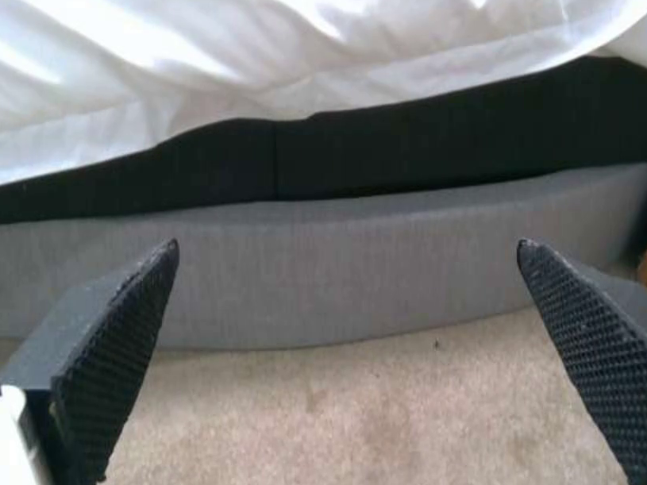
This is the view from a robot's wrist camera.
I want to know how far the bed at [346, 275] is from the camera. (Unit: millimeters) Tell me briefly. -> 584 millimeters, roughly.
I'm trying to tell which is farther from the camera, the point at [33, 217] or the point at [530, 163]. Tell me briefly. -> Farther: the point at [530, 163]
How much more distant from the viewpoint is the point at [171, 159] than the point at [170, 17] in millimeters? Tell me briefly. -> The gap is 140 millimeters.
